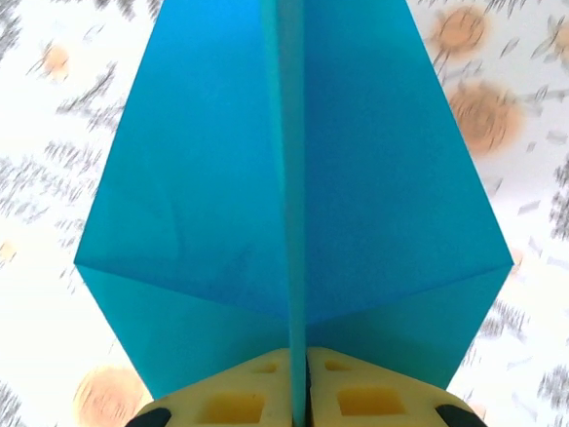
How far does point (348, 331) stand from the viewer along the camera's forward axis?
0.291ft

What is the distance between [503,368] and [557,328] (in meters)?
0.029

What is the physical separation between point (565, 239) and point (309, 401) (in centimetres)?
14.7

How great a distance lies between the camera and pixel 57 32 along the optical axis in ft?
0.596

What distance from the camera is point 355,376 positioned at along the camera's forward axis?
72 millimetres

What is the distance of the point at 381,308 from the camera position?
90 mm

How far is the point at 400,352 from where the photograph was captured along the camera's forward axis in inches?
3.60

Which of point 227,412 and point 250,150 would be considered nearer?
point 227,412

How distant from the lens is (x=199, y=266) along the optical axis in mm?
94

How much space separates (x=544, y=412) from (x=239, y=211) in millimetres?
161

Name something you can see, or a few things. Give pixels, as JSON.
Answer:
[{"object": "paper plane", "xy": [293, 180]}]

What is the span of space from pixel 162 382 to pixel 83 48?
0.159 m

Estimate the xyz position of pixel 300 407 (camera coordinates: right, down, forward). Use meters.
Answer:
(0.003, 0.034, 0.065)

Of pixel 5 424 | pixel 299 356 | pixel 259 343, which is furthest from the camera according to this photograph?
pixel 5 424

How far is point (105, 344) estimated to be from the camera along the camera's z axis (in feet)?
0.583

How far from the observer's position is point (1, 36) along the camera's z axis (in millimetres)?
185

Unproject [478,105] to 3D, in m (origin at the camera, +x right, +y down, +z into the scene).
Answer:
(0.084, -0.046, 0.161)

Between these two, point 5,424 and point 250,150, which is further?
point 5,424
